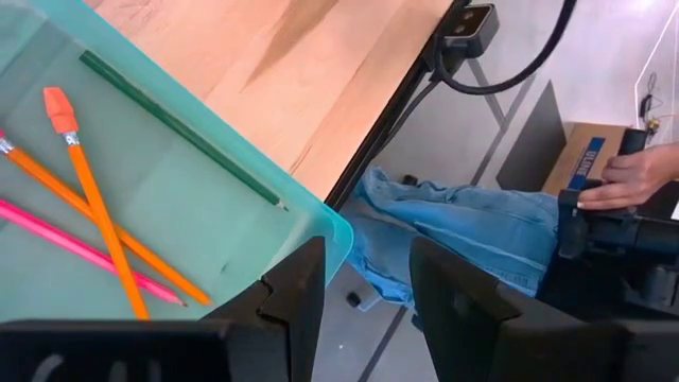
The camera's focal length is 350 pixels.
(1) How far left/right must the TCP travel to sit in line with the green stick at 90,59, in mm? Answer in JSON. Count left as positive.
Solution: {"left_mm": 159}
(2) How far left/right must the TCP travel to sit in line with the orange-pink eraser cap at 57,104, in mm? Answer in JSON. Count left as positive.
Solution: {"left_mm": 172}
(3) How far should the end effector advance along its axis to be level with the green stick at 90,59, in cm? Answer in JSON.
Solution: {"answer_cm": 11.8}
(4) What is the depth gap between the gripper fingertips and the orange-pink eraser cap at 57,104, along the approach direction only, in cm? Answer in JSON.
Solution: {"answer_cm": 10.2}
